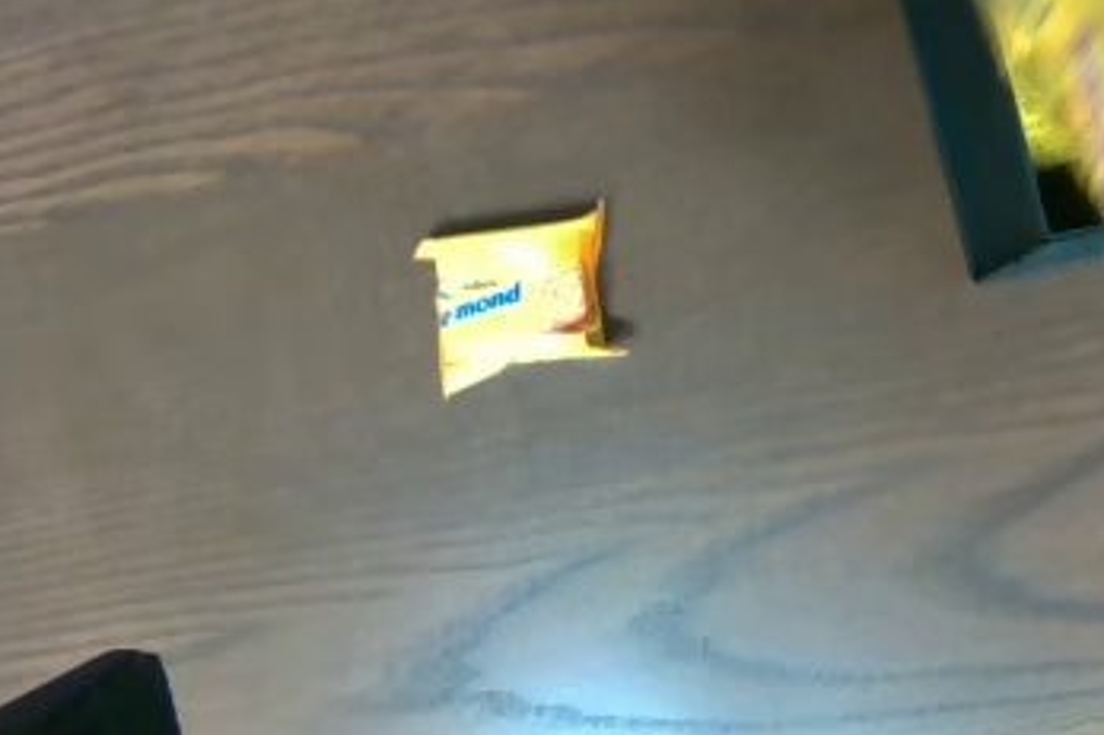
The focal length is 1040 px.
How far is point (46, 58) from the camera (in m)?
0.436
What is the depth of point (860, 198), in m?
0.400
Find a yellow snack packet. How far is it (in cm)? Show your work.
Location: (517, 275)
Endpoints: (437, 317), (596, 284)
Apparent size = sqrt((596 - 437)^2 + (317 - 284)^2) = 162 px
Real size: about 6.1 cm
Depth = focal length * real size / apparent size = 1040 * 6.1 / 162 = 39.2 cm
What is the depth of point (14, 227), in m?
0.431
